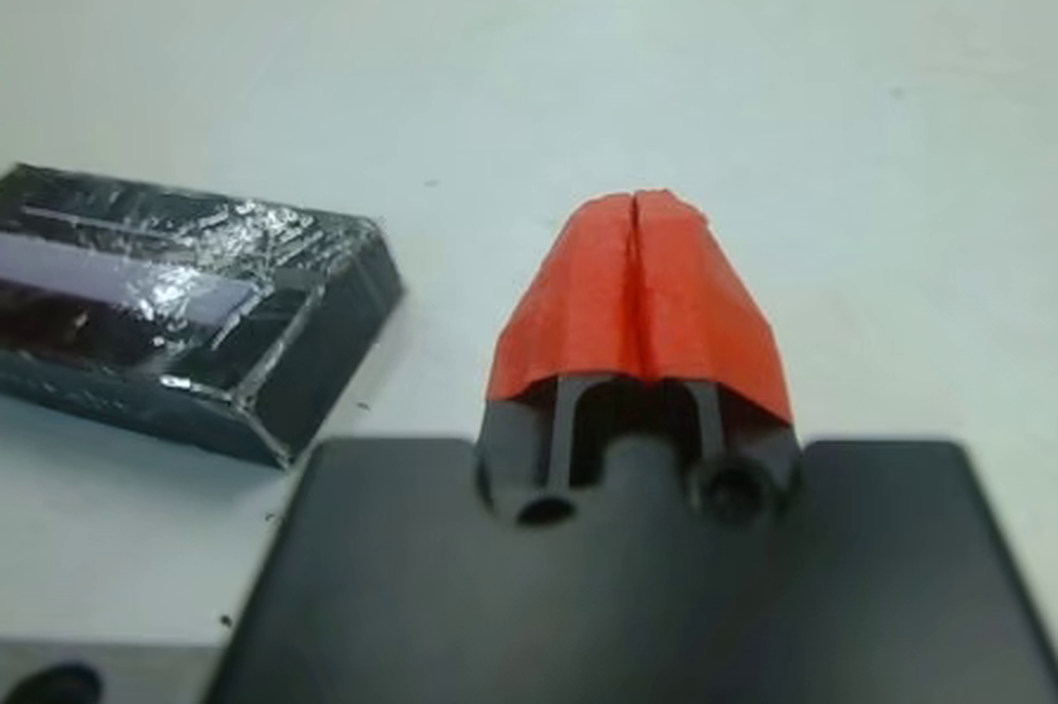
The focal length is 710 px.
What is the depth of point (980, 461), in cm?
14.2
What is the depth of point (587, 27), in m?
0.27
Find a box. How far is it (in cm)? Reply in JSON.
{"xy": [209, 323], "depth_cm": 15.2}
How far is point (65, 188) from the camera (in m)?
0.18
